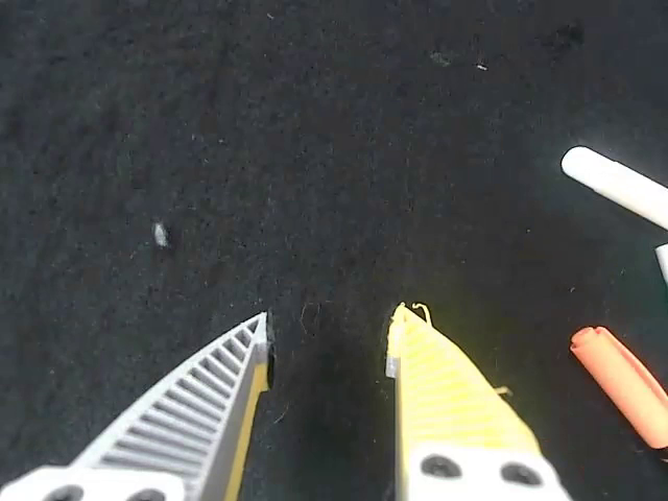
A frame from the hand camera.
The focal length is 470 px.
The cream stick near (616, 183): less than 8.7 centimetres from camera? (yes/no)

No.

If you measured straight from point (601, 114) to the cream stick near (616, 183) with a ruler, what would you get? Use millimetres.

roughly 31 millimetres

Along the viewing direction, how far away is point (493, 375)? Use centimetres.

Approximately 16.0 centimetres.

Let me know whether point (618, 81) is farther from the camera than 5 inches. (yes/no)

Yes.

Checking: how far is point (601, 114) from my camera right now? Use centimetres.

Close to 18.8 centimetres.

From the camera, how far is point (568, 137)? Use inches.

Around 7.3 inches.

